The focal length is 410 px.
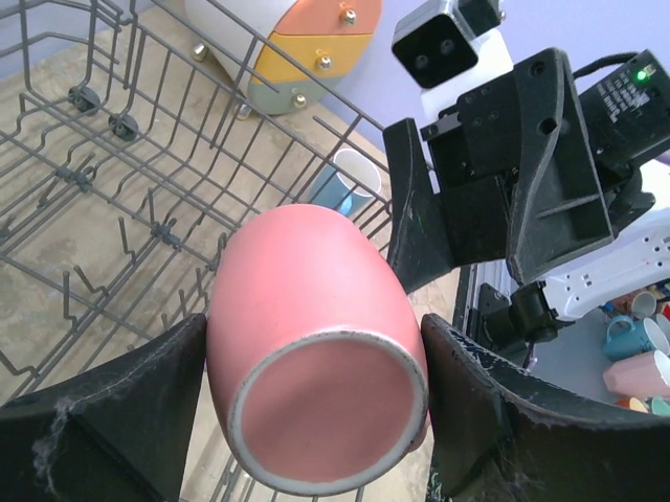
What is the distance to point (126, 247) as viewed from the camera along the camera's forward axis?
0.456m

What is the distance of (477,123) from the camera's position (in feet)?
0.795

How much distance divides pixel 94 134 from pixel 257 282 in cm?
49.0

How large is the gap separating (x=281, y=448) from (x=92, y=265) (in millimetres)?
403

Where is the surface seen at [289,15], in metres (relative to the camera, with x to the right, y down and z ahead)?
(-0.063, -0.295, 0.497)

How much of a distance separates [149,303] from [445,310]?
474mm

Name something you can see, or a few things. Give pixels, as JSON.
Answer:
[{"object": "light blue cup", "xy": [345, 184]}]

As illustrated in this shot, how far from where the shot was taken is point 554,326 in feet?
2.006

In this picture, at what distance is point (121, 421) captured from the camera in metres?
0.081

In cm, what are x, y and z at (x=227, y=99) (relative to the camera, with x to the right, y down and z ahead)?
(-18.4, -25.3, 66.2)

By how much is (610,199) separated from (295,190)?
0.445 meters

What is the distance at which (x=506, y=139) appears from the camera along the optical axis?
23.3cm

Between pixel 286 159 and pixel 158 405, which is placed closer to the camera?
pixel 158 405

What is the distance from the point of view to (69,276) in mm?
414

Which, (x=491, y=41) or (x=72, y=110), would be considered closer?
(x=491, y=41)

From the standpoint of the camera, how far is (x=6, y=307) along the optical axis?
0.373 metres

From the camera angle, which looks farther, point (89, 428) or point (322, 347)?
point (322, 347)

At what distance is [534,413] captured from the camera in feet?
0.206
